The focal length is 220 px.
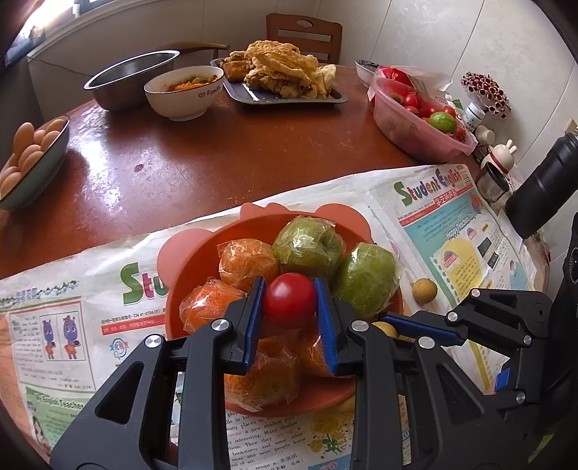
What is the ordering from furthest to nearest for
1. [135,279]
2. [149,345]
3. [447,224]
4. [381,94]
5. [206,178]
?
[381,94] → [447,224] → [206,178] → [135,279] → [149,345]

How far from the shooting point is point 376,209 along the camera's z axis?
0.217 metres

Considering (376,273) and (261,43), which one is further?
(261,43)

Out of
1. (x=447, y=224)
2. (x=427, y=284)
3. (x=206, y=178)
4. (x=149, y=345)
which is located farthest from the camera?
(x=447, y=224)

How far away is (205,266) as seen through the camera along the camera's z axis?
137mm

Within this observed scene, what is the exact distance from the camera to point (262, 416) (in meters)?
0.089

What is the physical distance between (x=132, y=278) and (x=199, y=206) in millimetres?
86

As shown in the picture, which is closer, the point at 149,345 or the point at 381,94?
the point at 149,345

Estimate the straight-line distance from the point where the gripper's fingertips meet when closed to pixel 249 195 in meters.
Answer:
0.106

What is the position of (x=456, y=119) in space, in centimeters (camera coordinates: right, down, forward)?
(32.6, -21.7, 30.0)

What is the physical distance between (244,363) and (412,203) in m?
0.244

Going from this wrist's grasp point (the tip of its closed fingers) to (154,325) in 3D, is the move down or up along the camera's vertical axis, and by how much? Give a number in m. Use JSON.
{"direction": "down", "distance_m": 0.030}

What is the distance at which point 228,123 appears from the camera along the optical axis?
26.4 centimetres

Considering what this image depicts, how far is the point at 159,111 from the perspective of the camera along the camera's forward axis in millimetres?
225

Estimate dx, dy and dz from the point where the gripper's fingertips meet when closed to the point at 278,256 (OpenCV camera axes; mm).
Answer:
(-6, -19, 5)

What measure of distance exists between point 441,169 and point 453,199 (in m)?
0.051

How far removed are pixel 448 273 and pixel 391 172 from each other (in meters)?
0.137

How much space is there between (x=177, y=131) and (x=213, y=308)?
24.1 cm

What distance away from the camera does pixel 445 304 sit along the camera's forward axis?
17.1cm

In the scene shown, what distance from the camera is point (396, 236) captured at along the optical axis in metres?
0.203

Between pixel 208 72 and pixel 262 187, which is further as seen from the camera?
pixel 208 72

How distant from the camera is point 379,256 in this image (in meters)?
0.131

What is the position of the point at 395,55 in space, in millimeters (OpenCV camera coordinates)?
(457, -755, 653)

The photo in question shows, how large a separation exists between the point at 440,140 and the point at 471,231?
0.135 meters

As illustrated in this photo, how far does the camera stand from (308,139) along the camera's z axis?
0.269 meters

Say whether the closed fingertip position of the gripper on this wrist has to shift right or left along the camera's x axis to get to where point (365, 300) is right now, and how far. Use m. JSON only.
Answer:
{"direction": "right", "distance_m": 0.045}

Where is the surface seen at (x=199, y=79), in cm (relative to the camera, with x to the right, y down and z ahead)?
(-13.5, -23.0, 26.1)
